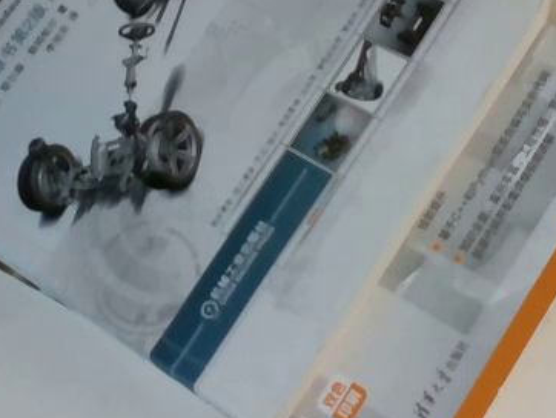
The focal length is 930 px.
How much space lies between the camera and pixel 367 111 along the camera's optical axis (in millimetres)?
335

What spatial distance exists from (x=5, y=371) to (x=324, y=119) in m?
0.175

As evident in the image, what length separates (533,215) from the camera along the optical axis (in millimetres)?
334

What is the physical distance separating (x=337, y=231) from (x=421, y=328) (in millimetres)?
46

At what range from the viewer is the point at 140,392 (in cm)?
37.6

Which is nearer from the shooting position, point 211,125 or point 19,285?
point 211,125

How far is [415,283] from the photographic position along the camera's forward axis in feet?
1.101

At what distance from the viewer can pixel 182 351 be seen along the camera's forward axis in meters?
0.326

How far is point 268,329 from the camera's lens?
1.055ft

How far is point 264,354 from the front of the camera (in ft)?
1.048

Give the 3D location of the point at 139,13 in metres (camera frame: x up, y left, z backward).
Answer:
(0.076, 0.054, -0.366)

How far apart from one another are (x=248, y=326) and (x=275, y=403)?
28mm

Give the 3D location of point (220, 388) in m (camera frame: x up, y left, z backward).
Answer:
(-0.062, 0.020, -0.318)

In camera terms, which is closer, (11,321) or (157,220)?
(157,220)

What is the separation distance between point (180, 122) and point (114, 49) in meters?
0.043

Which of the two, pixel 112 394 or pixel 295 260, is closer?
pixel 295 260

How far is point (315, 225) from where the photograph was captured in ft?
1.073

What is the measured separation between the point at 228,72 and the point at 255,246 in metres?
0.068

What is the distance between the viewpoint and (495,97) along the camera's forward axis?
0.336m

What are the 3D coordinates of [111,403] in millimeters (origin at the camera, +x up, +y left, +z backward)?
(-79, 68, -377)

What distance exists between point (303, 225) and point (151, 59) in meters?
0.091
